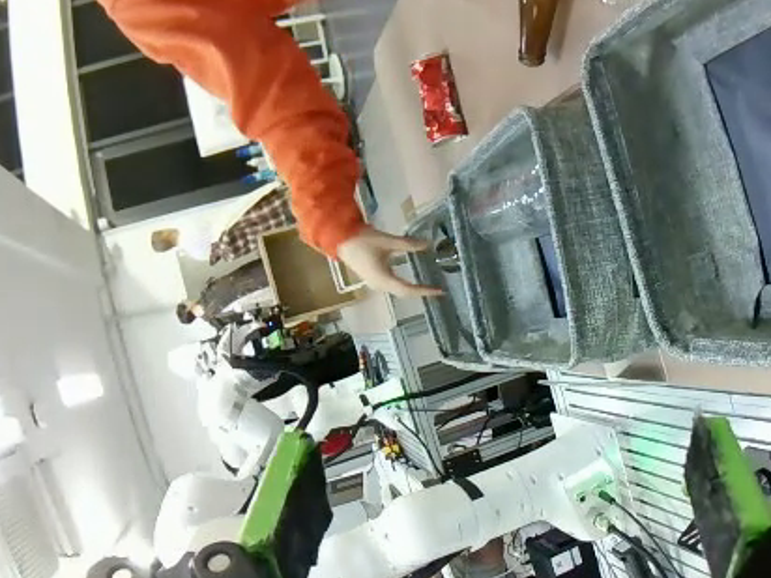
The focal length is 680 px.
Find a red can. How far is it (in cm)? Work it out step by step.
Position in the image: (431, 70)
Opposite edges: (428, 57), (448, 139)
Apparent size = sqrt((448 - 428)^2 + (139 - 57)^2) = 84 px
Real size ≈ 11.8 cm
Distance from the camera = focal length * real size / apparent size = 680 * 11.8 / 84 = 95.5 cm
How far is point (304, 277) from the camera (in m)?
2.819
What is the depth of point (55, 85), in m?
4.977
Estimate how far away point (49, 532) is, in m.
2.535
